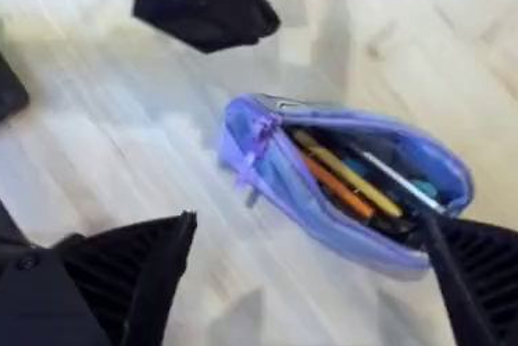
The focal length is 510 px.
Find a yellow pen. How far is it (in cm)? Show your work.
Location: (370, 193)
Edges: (294, 131), (399, 216)
Apparent size = sqrt((399 - 294)**2 + (216 - 131)**2) = 135 px
Physical size ~ 11.5 cm
Depth = focal length * physical size / apparent size = 510 * 11.5 / 135 = 43.4 cm
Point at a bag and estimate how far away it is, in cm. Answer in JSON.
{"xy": [259, 150], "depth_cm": 40.1}
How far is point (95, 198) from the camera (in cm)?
46.1
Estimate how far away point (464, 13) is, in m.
0.517
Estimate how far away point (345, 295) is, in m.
0.454
